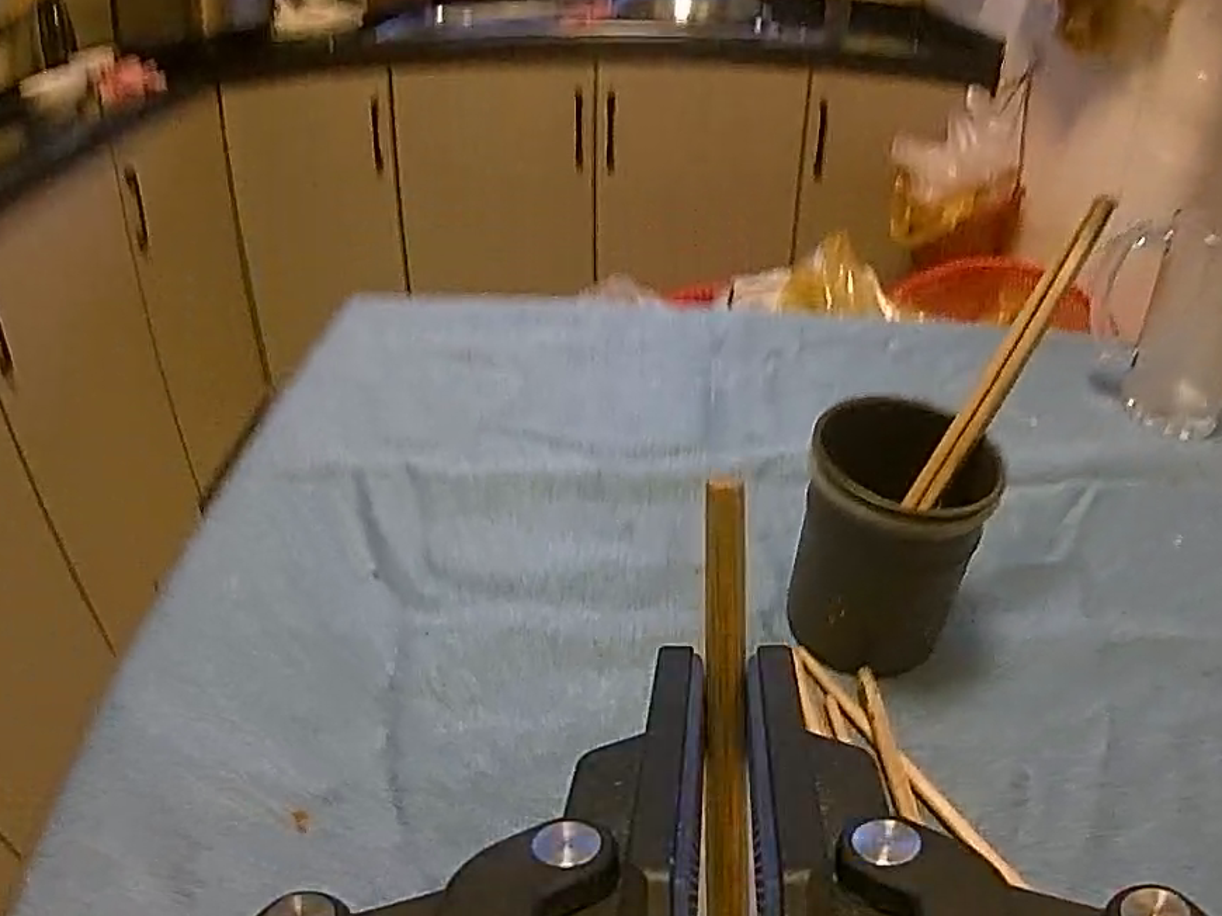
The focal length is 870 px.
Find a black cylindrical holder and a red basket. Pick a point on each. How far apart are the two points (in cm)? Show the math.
Black cylindrical holder: at (875, 568), depth ≈ 33.6 cm
Red basket: at (985, 288), depth ≈ 103.9 cm
Difference in the image plane ≈ 36.4 cm
Depth difference = 103.9 - 33.6 = 70.3 cm
Straight-line distance = √(difference in the image plane² + depth difference²) = √(36.4² + 70.3²) = 79.2 cm
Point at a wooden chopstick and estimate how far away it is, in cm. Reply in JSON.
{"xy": [1055, 283], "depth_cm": 34.4}
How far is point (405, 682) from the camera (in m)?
0.347
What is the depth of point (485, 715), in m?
0.339
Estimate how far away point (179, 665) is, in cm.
33.2
